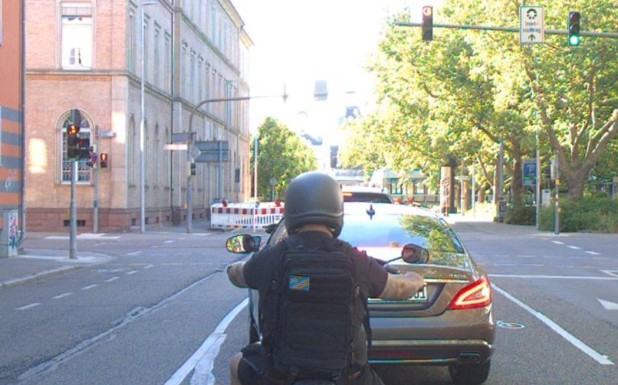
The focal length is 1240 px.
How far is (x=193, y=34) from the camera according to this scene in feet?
217

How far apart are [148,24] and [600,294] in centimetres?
3720

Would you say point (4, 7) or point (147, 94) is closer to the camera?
point (4, 7)

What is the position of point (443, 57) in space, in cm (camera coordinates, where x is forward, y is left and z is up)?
(7389, -808, 772)

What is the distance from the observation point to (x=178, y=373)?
35.4ft

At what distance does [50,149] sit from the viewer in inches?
1920

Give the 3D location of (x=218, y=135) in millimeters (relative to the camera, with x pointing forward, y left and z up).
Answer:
(77914, 5599, 3439)

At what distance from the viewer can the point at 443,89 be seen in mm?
70040

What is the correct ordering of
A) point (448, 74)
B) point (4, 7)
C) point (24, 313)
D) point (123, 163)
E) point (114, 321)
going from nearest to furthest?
point (114, 321), point (24, 313), point (4, 7), point (123, 163), point (448, 74)

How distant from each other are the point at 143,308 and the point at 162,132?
1606 inches

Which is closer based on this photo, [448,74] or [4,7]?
[4,7]

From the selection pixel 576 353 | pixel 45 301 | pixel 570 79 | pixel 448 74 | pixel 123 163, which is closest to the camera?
pixel 576 353

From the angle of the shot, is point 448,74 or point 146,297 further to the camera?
point 448,74

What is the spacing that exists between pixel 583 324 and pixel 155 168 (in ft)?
138

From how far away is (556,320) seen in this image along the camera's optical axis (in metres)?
15.3

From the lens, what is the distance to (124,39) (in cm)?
4860

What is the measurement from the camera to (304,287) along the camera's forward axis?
4.81 m

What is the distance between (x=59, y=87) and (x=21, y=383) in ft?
129

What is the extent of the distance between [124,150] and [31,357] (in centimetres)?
3667

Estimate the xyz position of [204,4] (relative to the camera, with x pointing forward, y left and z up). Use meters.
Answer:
(71.45, 5.96, 10.27)

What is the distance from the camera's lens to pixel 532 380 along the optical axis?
10286 millimetres

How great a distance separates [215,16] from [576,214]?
30539mm

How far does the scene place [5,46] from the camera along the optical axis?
3002 centimetres
